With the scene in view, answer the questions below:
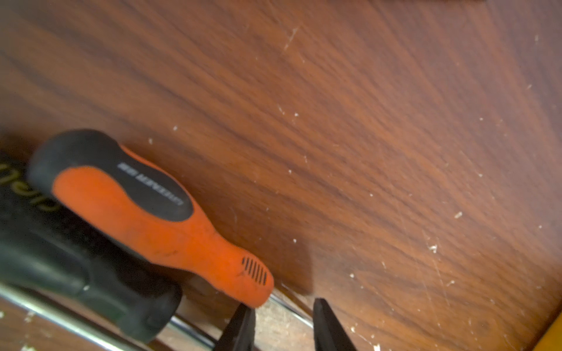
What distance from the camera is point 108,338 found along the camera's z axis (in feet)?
0.26

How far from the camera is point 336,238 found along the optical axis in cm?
10.2

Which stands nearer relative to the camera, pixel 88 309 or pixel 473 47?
pixel 88 309

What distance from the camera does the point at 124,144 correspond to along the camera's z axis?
7.4 cm

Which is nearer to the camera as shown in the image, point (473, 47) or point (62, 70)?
point (62, 70)

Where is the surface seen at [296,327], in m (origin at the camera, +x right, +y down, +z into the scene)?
(0.008, 0.069, 0.105)

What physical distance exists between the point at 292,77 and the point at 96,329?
0.12m

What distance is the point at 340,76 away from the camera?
0.09 metres

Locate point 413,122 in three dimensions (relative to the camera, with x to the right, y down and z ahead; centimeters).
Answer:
(6.8, -3.2, 10.2)

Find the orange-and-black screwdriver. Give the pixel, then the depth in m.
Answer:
[146,212], 0.058 m

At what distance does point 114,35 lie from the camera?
0.224 feet

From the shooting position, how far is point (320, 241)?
100mm

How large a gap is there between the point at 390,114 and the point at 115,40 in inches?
4.59

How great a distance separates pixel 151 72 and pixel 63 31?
2.6 cm

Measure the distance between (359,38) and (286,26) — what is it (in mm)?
33

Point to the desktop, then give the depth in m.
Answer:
[395,136], 0.101 m

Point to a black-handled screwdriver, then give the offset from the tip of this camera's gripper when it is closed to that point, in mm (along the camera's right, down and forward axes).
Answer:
(91, 273), offset (-59, -26, -35)

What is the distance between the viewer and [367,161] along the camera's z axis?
9.9cm

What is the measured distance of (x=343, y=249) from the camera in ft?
0.34

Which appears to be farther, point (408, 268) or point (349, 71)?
point (408, 268)
